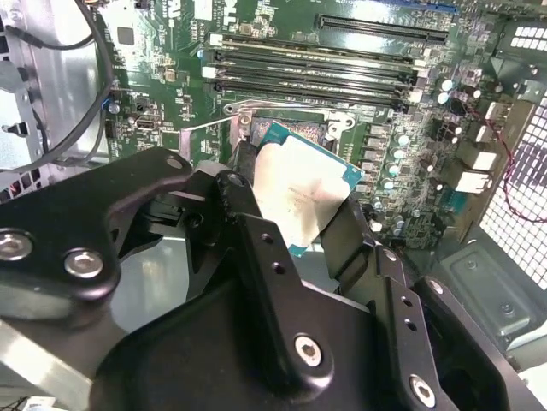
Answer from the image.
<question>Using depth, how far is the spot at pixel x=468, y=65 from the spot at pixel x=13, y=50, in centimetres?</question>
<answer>Straight line: 33.6cm.</answer>
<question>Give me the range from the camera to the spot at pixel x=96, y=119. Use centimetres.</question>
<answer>I'd say 27.5cm.</answer>
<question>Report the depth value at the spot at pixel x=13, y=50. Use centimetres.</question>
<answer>It's 24.3cm away.</answer>
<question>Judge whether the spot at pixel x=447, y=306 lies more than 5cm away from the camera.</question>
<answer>Yes</answer>
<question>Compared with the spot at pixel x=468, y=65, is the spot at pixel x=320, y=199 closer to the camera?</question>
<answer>Yes</answer>
